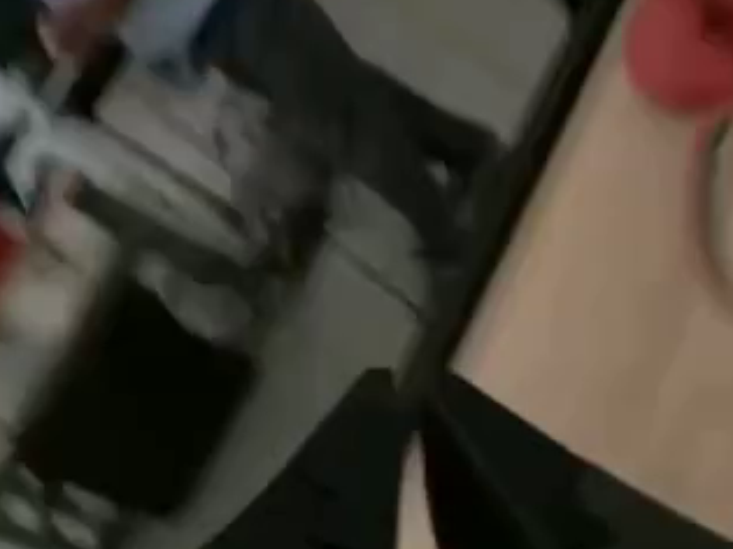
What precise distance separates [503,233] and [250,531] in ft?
1.65

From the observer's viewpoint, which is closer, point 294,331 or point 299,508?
point 299,508

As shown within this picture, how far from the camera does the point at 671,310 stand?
41.7 cm

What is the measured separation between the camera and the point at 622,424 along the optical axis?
1.329ft

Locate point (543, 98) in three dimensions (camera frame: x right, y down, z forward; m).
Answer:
(0.134, -0.134, 0.578)

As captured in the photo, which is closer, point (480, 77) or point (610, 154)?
point (610, 154)

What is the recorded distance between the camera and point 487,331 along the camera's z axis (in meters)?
0.52

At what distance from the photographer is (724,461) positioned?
1.163ft

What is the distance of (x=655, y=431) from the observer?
389 mm

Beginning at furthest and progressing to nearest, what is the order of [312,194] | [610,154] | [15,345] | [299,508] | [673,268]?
[312,194] → [15,345] → [610,154] → [673,268] → [299,508]

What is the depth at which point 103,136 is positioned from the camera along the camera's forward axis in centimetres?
256.4

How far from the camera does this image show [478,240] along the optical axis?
55.7 centimetres

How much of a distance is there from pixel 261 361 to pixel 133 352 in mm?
467

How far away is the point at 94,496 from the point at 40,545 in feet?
1.59

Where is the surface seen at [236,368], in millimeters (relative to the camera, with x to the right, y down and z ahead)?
(-441, 315, 2521)

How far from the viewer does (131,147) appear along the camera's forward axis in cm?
260.5

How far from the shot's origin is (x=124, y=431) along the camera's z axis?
2.30 m

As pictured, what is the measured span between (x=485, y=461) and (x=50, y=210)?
7.805 ft

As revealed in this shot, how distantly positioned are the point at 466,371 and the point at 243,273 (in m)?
2.17

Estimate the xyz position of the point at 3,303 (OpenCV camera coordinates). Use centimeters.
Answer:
(-105.7, 8.4, 213.5)

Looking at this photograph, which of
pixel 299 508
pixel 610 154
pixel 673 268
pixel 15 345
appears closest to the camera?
pixel 299 508

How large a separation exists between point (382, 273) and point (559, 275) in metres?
1.78

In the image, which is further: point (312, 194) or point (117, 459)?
point (312, 194)
